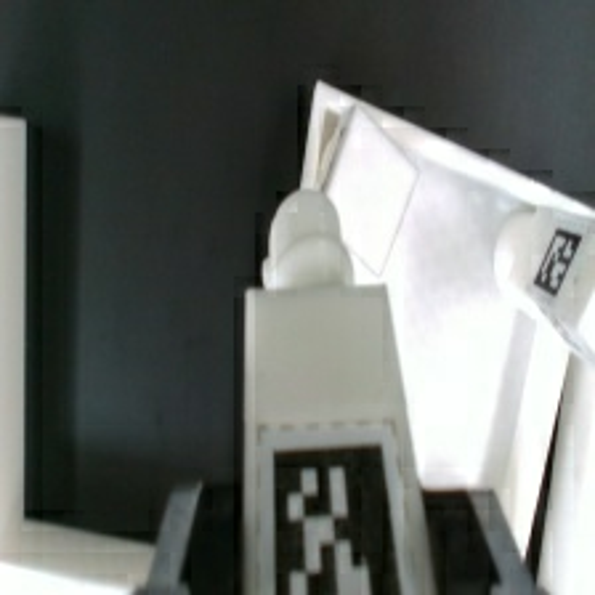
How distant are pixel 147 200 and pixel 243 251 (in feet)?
0.201

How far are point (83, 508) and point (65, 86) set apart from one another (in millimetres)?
154

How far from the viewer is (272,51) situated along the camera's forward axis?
25.4 centimetres

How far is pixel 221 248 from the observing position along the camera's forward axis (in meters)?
0.266

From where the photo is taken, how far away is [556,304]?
0.200 m

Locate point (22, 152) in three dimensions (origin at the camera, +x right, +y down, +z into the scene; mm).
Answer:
(-169, -48, 255)

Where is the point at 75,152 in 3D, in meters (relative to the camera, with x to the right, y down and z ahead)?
(-0.138, -0.048, 0.258)

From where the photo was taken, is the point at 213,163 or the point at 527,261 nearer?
the point at 527,261

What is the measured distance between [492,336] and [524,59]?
3.83 inches

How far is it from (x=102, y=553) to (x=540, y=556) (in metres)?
0.296

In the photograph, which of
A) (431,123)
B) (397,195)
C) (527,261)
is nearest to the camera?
(397,195)

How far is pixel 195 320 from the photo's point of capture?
0.889 ft

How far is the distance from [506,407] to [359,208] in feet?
0.497

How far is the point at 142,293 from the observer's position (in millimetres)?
268

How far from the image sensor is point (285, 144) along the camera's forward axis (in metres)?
0.260

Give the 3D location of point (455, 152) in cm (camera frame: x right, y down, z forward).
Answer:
(9.1, -4.7, 24.9)

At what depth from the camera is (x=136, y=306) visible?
0.269 metres

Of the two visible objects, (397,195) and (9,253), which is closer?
(397,195)

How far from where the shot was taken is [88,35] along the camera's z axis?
251mm

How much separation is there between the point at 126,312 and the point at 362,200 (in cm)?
16.3

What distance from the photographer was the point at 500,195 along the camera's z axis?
262mm

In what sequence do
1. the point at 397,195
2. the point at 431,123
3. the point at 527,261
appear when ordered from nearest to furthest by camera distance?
the point at 397,195 < the point at 527,261 < the point at 431,123
